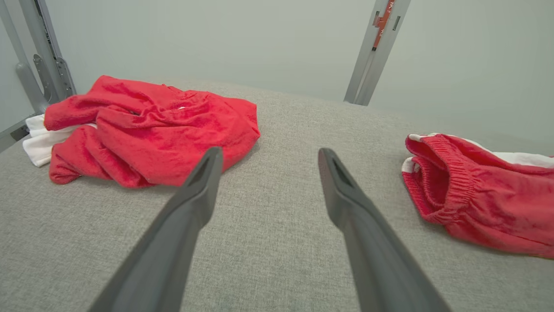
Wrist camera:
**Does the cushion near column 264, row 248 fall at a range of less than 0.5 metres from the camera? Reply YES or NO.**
YES

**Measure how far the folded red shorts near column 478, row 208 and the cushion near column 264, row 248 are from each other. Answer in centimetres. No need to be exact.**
18 centimetres

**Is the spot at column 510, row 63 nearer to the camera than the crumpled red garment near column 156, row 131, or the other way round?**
the crumpled red garment near column 156, row 131

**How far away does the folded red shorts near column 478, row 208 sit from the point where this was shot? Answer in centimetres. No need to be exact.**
21 centimetres

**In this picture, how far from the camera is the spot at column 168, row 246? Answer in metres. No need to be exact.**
0.06 metres

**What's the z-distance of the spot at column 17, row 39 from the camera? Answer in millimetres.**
617 millimetres

